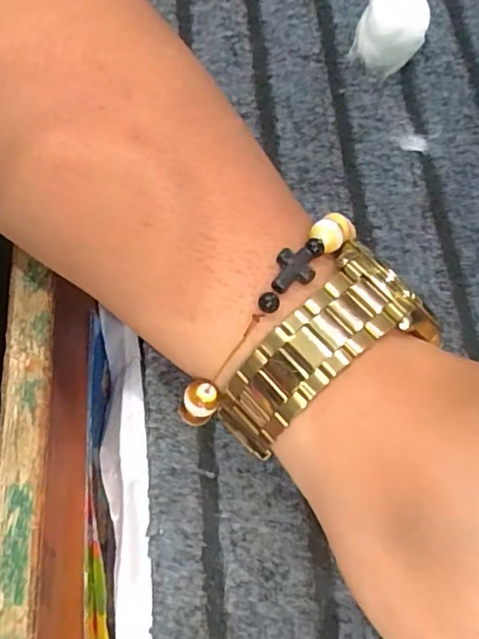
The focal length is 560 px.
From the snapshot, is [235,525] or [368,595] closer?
[368,595]

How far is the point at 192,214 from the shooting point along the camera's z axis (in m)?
0.163

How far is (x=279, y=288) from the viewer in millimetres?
152

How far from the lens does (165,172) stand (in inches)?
6.46

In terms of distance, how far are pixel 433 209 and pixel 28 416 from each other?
183 millimetres

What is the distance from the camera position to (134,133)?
165 mm

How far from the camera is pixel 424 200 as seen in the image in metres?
0.243

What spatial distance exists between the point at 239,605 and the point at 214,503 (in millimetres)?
32

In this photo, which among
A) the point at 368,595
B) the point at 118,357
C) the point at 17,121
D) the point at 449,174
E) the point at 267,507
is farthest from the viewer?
the point at 118,357

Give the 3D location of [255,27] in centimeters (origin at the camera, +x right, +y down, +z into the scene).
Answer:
(0.8, -14.7, 28.2)

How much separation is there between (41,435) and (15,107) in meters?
0.110

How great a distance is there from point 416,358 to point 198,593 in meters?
0.104

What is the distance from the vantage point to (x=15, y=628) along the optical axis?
0.179 m

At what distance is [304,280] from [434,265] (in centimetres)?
9.9

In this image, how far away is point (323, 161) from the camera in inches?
9.84

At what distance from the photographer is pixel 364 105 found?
26.4cm

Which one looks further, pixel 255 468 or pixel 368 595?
pixel 255 468

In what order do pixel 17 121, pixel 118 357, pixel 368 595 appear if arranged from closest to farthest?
pixel 368 595, pixel 17 121, pixel 118 357

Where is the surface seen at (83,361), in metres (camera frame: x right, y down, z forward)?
(-0.077, 0.021, 0.280)

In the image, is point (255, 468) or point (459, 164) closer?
point (255, 468)

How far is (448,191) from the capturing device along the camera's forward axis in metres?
0.246

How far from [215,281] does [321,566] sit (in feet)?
0.337

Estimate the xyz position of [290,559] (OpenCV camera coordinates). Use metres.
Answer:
(0.017, 0.079, 0.185)
